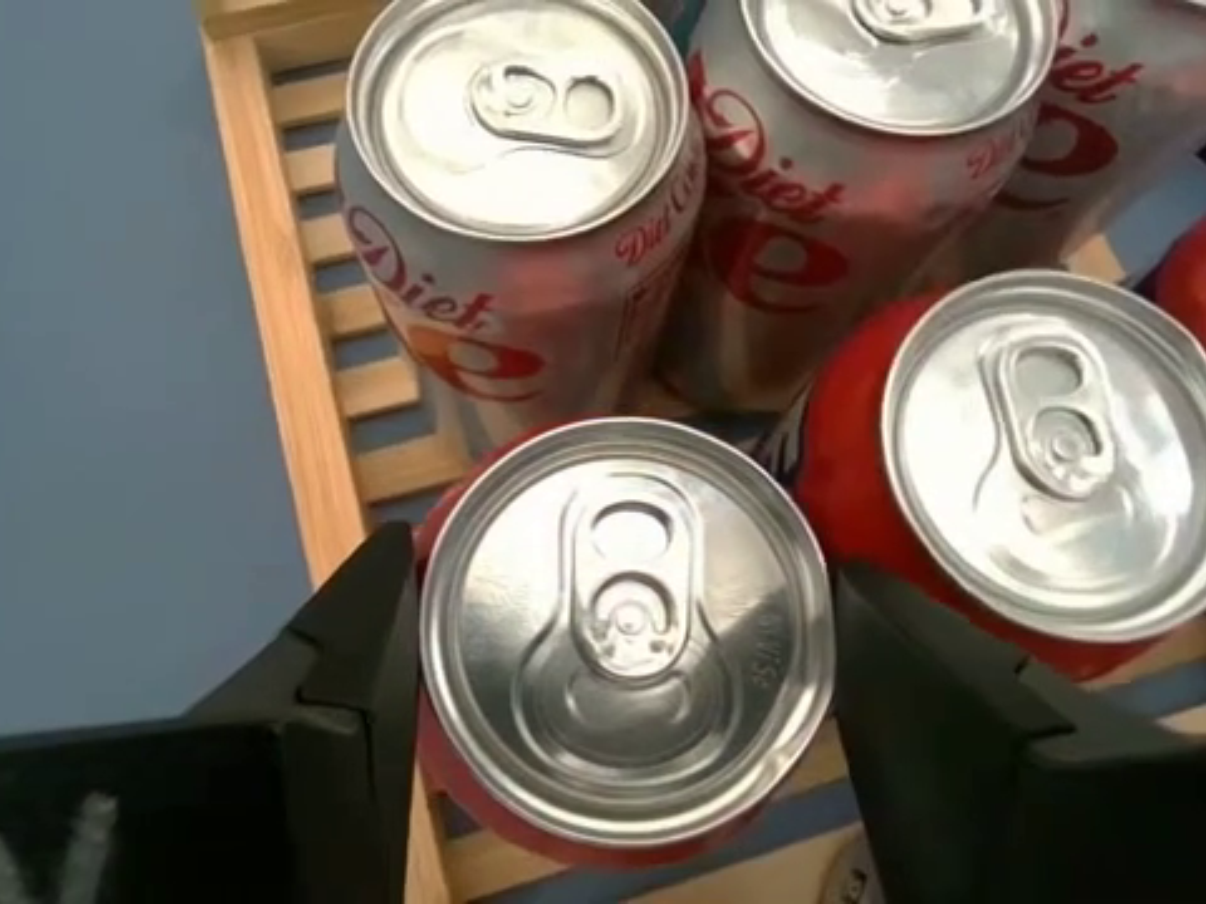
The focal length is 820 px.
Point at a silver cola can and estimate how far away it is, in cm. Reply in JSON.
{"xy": [521, 146], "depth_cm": 12.9}
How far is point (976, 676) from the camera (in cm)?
7.5
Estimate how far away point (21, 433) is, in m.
0.268
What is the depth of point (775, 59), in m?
0.135
